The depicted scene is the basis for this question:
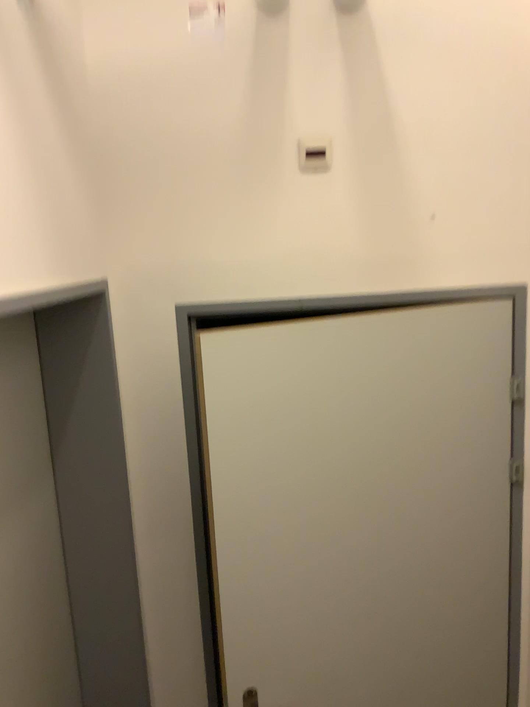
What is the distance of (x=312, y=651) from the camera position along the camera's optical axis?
5.02 feet

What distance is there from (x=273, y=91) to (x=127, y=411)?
0.99 meters

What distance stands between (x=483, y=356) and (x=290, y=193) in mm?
704

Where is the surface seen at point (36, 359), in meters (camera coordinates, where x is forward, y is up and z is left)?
(1.53, -0.03, 0.60)

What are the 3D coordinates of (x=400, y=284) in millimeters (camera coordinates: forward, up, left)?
(1662, 174, -388)

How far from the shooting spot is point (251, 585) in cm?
144

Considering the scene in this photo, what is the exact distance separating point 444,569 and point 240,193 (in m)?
1.22

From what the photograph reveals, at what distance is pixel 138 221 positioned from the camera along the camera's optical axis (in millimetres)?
1629

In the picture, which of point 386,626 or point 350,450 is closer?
point 350,450

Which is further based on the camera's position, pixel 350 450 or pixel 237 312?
pixel 350 450

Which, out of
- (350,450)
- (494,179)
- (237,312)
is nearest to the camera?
(237,312)

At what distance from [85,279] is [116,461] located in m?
0.52

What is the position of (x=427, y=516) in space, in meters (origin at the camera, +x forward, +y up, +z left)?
(1.63, -0.48, -0.46)

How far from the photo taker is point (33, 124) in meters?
1.16

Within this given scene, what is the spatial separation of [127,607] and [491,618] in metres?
1.10

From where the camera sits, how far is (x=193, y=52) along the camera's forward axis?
155cm

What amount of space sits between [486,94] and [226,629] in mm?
1547

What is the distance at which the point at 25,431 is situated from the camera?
145cm

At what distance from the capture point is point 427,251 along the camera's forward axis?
1653 mm

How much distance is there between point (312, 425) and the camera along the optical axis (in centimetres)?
144

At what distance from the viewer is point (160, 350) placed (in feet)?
5.59

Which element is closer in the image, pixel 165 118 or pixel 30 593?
pixel 30 593

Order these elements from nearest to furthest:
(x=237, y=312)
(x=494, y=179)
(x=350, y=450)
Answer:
(x=237, y=312) < (x=350, y=450) < (x=494, y=179)
